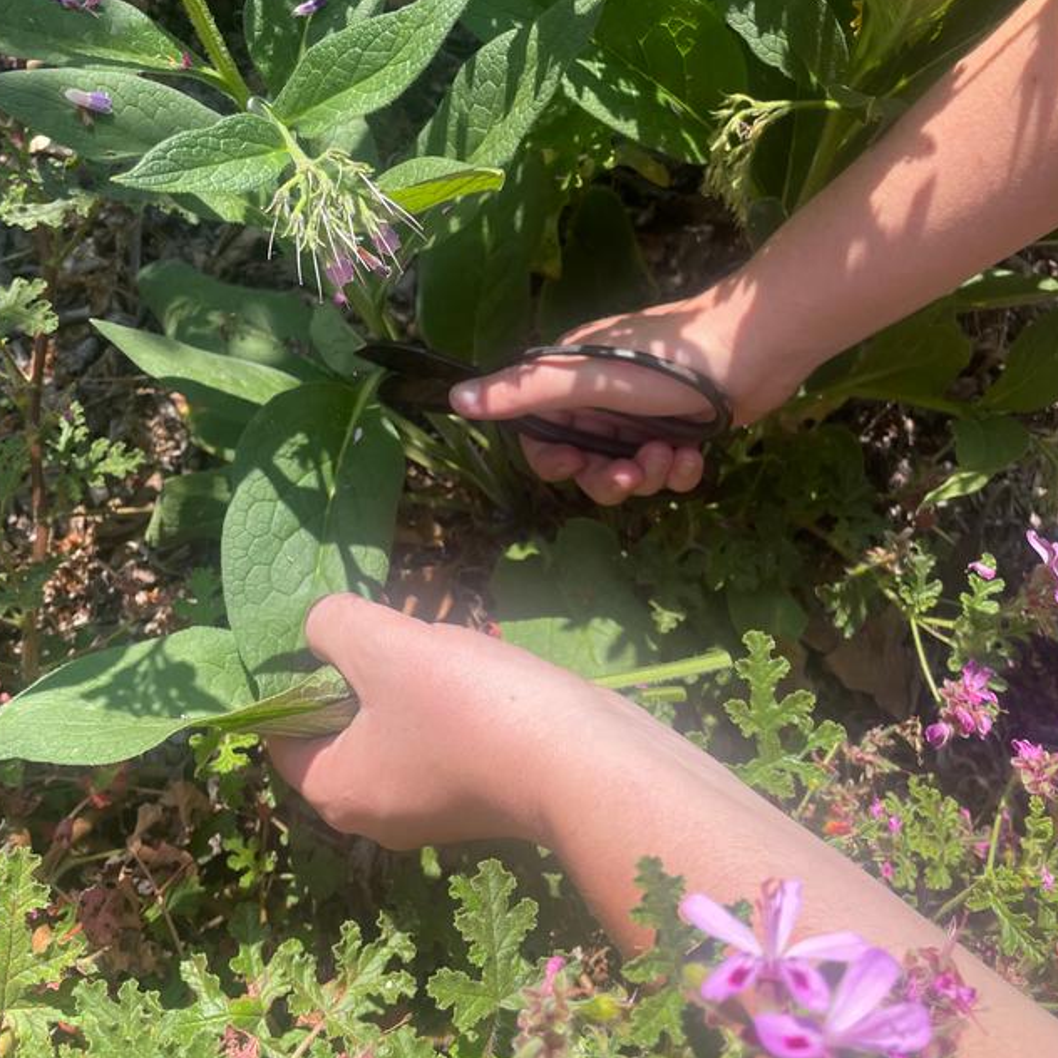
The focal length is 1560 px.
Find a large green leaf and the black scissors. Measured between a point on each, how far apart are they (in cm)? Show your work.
Large green leaf: at (636, 27), depth ≈ 69.6 cm
Black scissors: at (623, 431), depth ≈ 72.8 cm
Offset across the image ≈ 17.9 cm
Depth offset = 72.8 − 69.6 = 3.2 cm
Total distance = √(offset across the image² + depth offset²) = √(17.9² + 3.2²) = 18.2 cm
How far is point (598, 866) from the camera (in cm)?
55.2
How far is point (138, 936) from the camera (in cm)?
68.7
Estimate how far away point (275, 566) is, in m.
0.659
